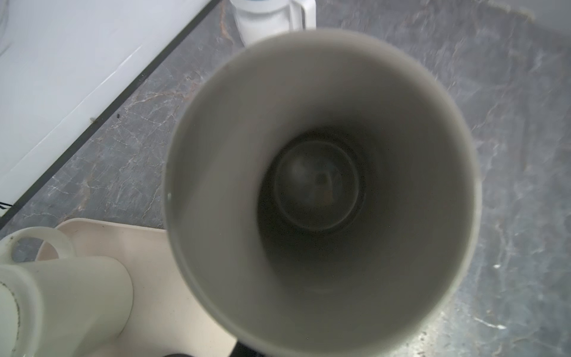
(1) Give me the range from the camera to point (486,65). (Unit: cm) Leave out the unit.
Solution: 24.9
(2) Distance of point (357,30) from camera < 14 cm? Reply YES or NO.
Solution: NO
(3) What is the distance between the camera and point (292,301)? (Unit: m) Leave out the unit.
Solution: 0.075
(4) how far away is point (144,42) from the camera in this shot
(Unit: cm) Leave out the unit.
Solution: 28.7
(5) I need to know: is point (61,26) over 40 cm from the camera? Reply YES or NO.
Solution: NO
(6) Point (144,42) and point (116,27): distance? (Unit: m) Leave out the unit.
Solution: 0.034
